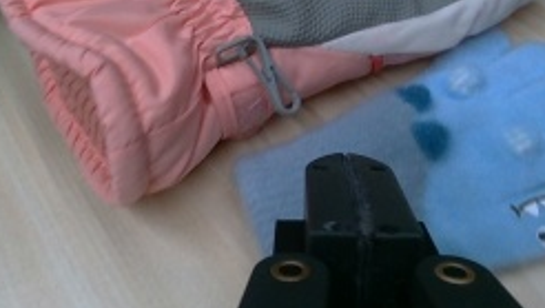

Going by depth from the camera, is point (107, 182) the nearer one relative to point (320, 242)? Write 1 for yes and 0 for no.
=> 0
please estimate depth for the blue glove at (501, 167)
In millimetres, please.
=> 156
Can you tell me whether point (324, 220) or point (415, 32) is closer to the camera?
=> point (324, 220)
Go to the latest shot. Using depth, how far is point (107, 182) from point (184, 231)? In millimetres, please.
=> 29
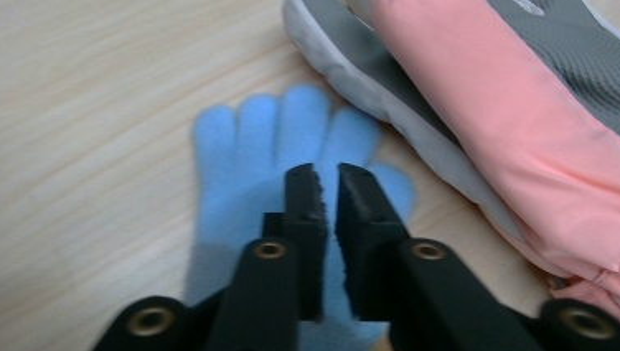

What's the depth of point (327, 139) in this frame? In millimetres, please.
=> 138
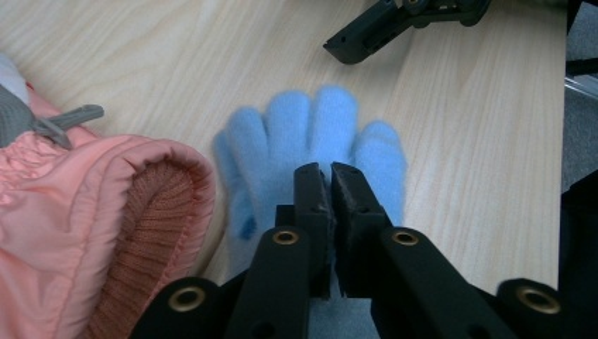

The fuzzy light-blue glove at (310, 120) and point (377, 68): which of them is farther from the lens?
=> point (377, 68)
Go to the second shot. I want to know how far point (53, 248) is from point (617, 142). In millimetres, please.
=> 187
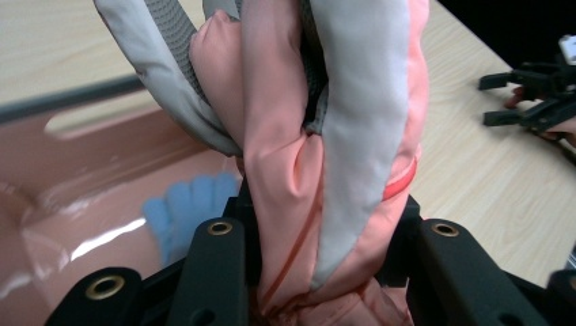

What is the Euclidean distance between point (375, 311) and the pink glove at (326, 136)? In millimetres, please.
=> 48
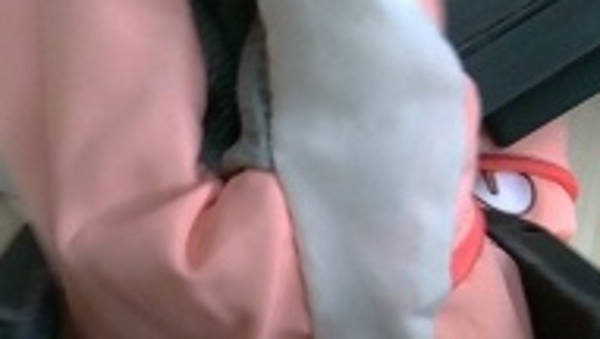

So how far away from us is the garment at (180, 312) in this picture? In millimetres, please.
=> 64
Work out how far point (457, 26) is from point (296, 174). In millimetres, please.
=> 37
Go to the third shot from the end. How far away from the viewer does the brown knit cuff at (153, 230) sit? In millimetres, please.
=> 115
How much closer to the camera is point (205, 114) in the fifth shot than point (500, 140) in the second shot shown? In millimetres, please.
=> 28
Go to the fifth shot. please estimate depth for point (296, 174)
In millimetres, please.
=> 65
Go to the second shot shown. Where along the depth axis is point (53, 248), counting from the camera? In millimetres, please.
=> 129
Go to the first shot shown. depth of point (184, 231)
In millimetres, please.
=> 159
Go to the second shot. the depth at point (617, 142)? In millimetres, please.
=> 104
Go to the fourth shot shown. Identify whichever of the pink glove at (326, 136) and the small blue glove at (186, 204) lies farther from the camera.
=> small blue glove
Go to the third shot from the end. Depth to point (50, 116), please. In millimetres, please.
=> 122
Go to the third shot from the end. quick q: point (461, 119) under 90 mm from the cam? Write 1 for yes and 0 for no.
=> 0
